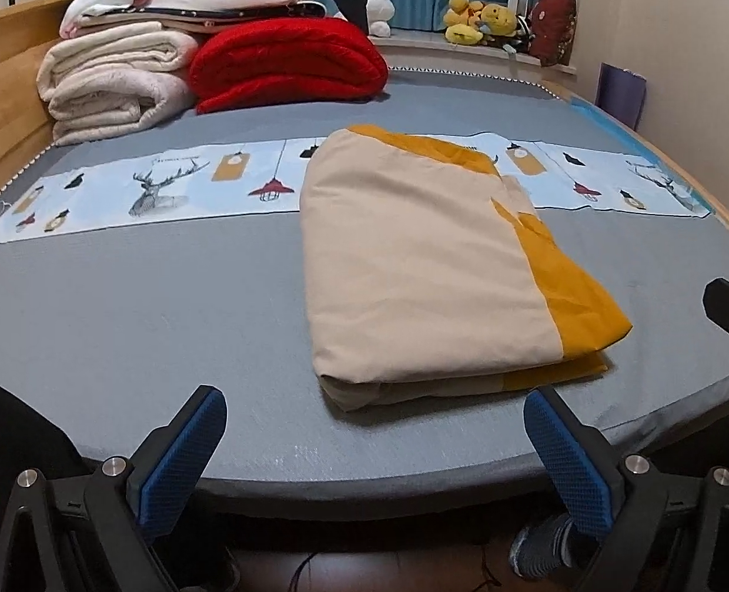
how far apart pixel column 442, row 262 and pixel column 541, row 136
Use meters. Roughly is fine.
0.76
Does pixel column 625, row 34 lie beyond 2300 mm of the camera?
No.
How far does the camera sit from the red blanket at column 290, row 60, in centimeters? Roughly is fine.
83
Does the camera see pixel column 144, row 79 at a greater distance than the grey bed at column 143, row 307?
Yes.
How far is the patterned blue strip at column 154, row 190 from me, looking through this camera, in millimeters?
597
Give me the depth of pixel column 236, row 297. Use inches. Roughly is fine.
16
